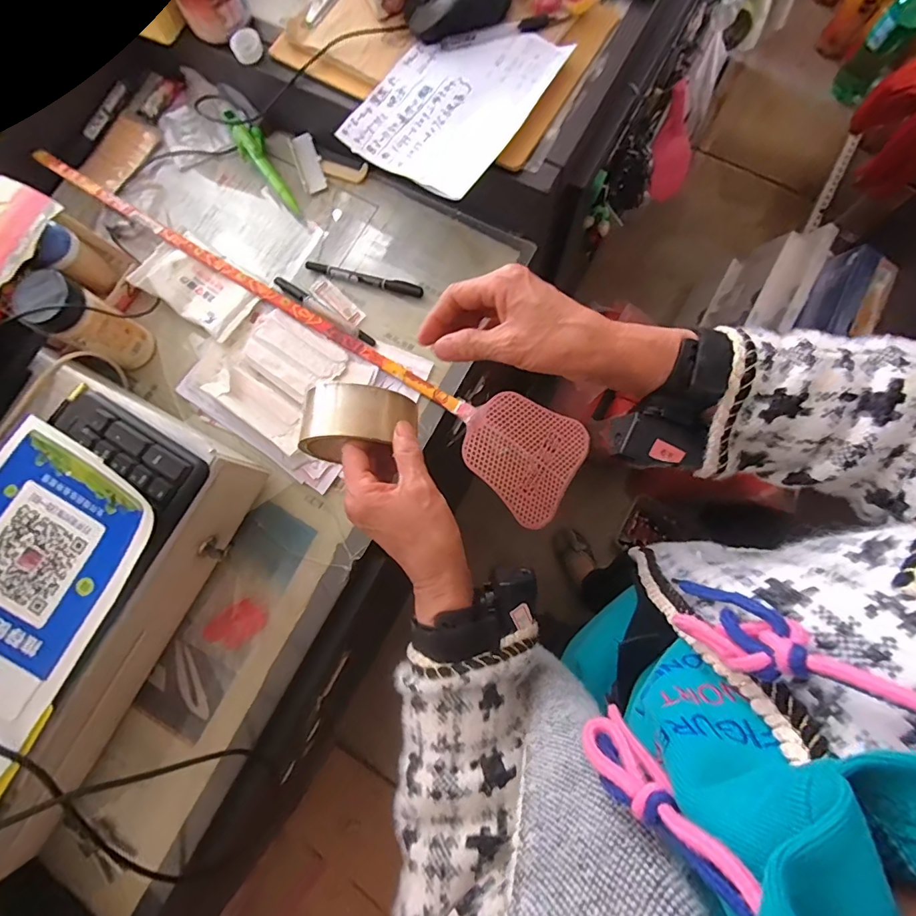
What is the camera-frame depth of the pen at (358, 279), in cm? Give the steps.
Edge pixels: (305, 266), (424, 293)
Physical span parallel to the image plane ≈ 13.7 cm
Span in pixels = √((424 − 305)² + (293 − 266)²) = 122 px
Focal length ≈ 460 px
Distance = focal length × physical span ÷ span in pixels = 460 × 13.7 ÷ 122 = 51.7 cm
